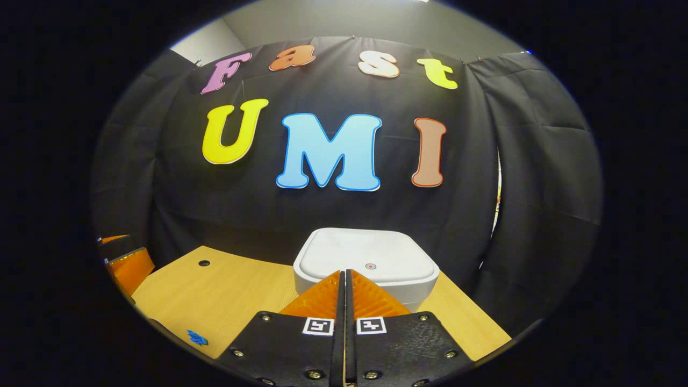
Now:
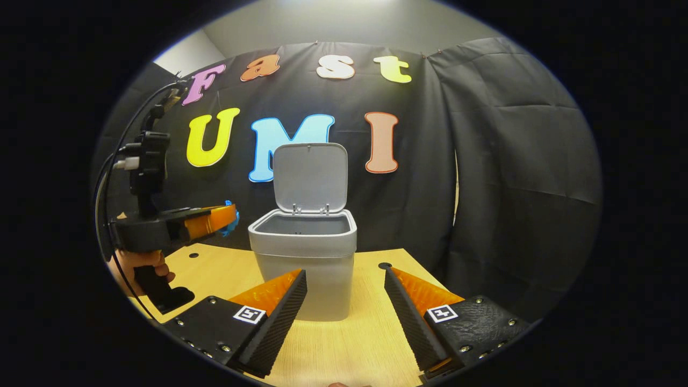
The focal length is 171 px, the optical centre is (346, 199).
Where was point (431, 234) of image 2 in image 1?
[466, 252]
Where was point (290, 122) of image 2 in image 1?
[329, 121]
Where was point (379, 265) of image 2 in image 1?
hidden
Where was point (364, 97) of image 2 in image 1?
[411, 100]
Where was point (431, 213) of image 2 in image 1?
[469, 231]
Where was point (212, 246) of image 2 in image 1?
[225, 254]
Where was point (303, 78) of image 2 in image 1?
[343, 72]
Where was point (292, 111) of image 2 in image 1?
[332, 108]
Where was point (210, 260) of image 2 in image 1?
[224, 270]
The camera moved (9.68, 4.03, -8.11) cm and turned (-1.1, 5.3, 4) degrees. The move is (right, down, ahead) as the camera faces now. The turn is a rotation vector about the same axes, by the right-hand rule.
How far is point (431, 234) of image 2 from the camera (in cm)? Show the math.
In image 1: (466, 252)
Lens distortion: too large to triangulate
Estimated depth ≈ 76.3 cm
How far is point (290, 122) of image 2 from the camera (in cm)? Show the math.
In image 1: (329, 121)
Lens distortion: too large to triangulate
Estimated depth ≈ 59.5 cm
